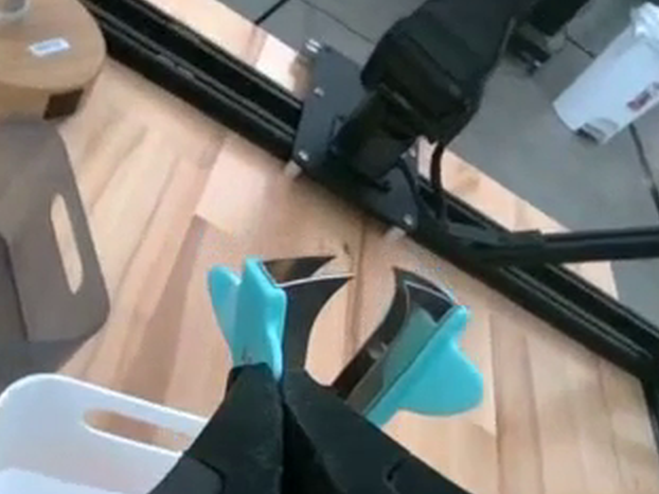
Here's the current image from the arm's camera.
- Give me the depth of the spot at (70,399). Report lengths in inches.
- 10.4 inches.
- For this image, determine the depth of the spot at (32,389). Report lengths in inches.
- 9.9 inches.
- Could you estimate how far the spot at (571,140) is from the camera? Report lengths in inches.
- 143.9 inches.
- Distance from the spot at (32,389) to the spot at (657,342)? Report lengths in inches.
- 25.3 inches.
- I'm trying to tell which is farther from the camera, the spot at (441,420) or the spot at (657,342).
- The spot at (657,342).
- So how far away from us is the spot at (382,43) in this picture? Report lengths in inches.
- 21.3 inches.
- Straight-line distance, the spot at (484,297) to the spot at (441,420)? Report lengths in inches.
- 6.5 inches.
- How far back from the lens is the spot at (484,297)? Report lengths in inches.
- 25.4 inches.
